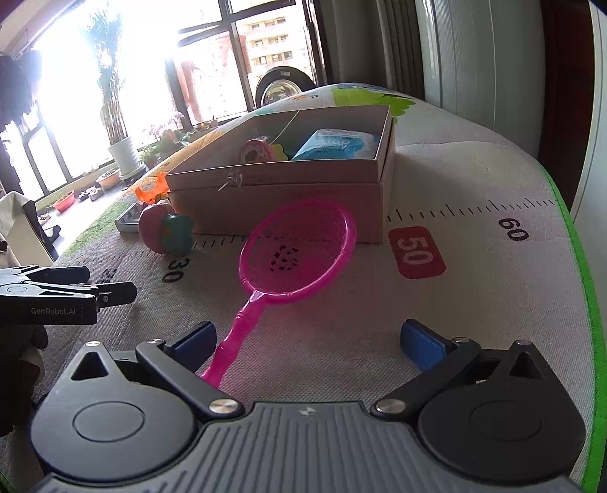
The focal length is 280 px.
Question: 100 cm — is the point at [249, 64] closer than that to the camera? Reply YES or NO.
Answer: NO

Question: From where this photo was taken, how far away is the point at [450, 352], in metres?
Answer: Approximately 0.084 m.

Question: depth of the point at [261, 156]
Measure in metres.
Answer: 0.306 m or so.

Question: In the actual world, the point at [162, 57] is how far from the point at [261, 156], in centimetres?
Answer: About 277.3 cm, straight-line.

